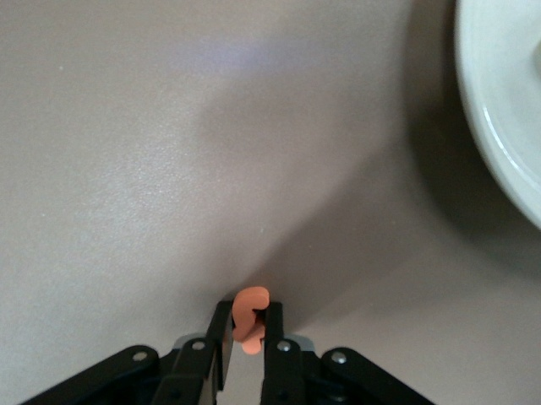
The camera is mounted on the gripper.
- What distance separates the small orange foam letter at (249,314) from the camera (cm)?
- Approx. 15.1cm
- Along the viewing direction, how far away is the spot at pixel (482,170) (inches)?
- Approx. 5.6in
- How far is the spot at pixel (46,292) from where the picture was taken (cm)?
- Approx. 15.8cm
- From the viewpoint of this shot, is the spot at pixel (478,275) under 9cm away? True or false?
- False
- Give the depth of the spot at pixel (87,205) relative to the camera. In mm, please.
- Approx. 149mm
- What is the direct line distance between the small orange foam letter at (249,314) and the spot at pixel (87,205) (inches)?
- Approx. 3.5in
